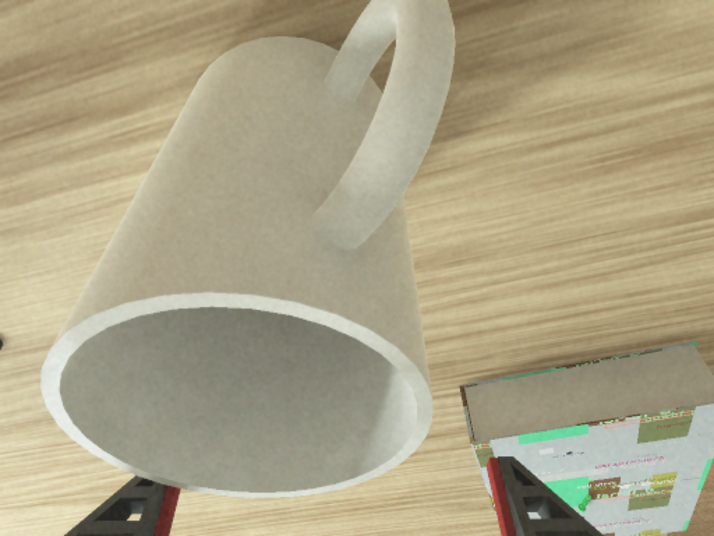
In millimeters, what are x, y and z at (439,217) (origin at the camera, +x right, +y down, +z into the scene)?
(33, -21, 196)

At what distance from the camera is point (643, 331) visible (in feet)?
0.813

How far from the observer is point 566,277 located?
0.220 meters

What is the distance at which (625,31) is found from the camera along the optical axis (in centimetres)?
14.8

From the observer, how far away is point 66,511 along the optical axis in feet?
1.307

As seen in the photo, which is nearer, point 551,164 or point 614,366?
point 551,164

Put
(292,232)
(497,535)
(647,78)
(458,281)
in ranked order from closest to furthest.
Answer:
(292,232) < (647,78) < (458,281) < (497,535)

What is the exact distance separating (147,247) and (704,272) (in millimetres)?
237

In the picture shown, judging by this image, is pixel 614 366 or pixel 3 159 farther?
pixel 614 366

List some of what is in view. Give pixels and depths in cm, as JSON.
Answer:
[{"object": "book", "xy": [605, 434], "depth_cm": 24.9}, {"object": "mug", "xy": [274, 254], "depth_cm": 7.7}, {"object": "bolt", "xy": [583, 504], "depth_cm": 30.4}]

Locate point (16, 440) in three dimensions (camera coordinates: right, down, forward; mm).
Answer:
(-221, 112, 316)

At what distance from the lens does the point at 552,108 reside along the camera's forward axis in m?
0.165

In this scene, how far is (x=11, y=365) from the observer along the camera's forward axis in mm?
260

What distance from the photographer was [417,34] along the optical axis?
77 mm

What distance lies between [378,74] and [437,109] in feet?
0.298

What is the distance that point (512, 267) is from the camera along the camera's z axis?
0.216 metres

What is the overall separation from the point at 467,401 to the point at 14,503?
369 millimetres

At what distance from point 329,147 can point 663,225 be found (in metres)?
0.162
